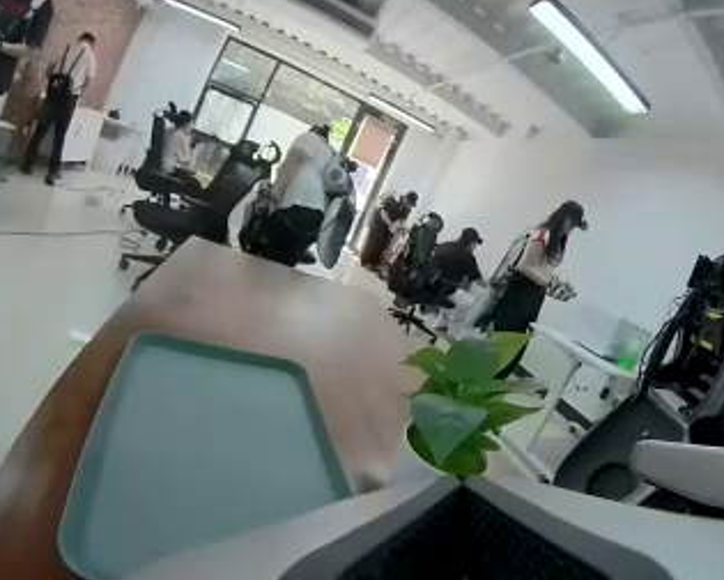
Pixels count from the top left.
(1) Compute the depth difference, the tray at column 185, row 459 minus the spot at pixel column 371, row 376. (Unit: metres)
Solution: -0.3 meters
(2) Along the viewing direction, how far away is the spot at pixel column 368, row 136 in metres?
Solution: 5.3 meters
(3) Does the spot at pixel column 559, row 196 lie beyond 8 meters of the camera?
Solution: nope
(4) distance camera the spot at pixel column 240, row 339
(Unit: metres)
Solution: 0.6 meters
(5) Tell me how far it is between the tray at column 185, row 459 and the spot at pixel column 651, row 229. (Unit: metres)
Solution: 3.5 meters
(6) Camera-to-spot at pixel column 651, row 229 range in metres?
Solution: 2.4 meters
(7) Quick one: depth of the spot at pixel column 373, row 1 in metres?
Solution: 3.2 meters
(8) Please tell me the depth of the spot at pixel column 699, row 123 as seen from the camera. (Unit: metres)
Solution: 2.0 meters
